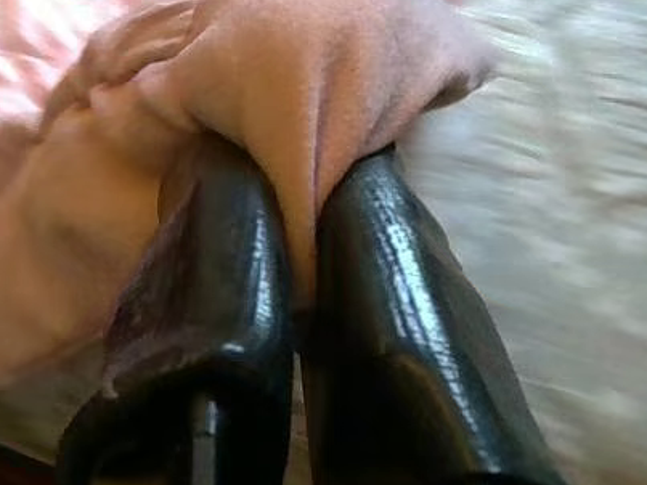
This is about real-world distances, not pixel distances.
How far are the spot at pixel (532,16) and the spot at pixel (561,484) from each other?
61.4 centimetres
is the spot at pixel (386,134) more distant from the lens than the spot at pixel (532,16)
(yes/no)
no
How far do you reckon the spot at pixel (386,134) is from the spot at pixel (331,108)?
Somewhere around 0.7 centimetres.
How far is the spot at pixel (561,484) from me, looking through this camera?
Roughly 7.9 centimetres.
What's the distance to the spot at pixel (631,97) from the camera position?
Somewhere near 55.3 centimetres.
